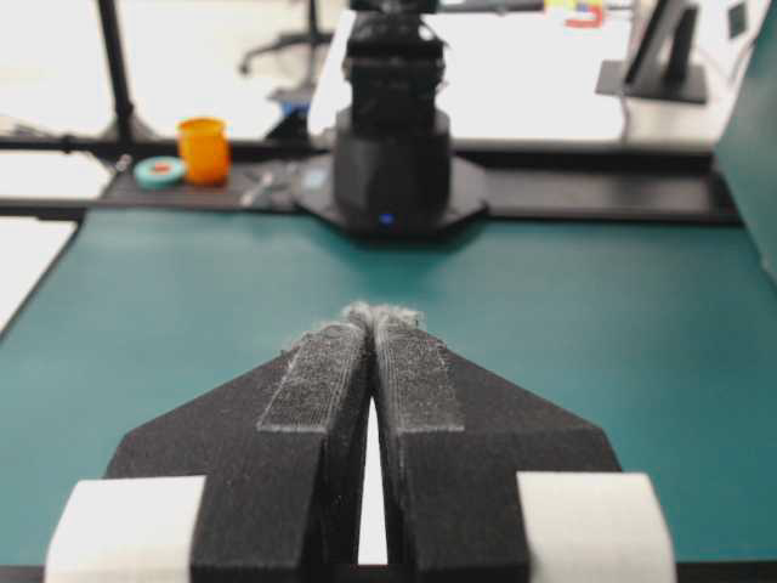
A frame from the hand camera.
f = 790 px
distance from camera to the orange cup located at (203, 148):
0.857 metres
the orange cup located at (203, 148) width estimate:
0.053 metres
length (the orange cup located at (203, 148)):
0.078 metres
